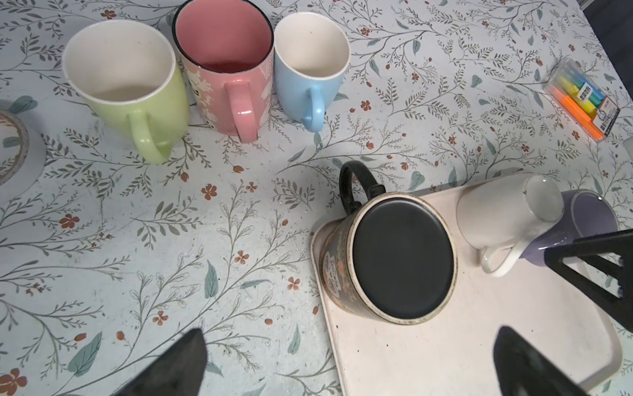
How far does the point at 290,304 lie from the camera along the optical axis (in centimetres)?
32.6

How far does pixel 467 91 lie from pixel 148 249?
1.616ft

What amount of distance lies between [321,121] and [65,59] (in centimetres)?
21.3

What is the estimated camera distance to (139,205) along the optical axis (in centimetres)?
33.2

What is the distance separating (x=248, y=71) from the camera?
0.260 m

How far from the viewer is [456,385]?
32.4 cm

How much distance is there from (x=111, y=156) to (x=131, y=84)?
2.98 inches

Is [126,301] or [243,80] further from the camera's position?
[126,301]

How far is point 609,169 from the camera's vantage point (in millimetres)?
458

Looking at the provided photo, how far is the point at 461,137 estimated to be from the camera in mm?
425

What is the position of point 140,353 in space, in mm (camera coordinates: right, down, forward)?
(-159, 132, 297)

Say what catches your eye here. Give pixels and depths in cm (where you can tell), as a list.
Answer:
- pink mug (227, 72)
- blue mug (309, 67)
- green mug (133, 85): 33.2 cm

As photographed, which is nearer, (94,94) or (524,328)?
(94,94)

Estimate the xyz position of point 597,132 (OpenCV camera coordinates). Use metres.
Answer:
(0.506, -0.110, 0.460)

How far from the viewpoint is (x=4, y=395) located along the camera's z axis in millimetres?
278

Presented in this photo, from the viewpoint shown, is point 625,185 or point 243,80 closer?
point 243,80

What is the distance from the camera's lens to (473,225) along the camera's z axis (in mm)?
356

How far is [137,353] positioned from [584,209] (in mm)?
498
